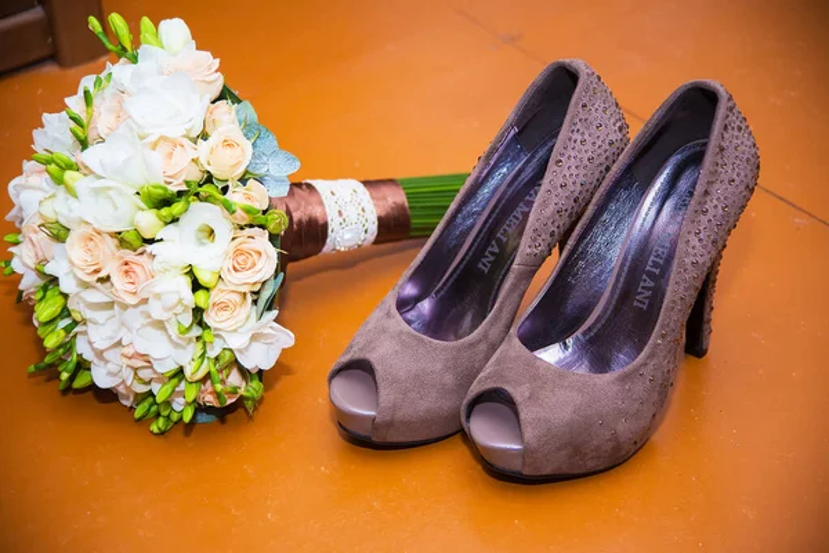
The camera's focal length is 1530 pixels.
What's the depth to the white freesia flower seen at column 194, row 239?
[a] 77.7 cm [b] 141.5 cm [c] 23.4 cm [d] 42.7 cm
[a]
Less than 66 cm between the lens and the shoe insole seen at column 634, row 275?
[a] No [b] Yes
[a]
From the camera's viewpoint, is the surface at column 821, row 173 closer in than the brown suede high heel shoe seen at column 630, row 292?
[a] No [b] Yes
[a]
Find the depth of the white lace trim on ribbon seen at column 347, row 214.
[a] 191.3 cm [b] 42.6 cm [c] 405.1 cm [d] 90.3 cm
[d]
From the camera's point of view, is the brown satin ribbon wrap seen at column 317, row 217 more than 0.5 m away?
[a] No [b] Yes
[b]
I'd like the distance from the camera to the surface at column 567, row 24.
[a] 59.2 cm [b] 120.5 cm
[b]
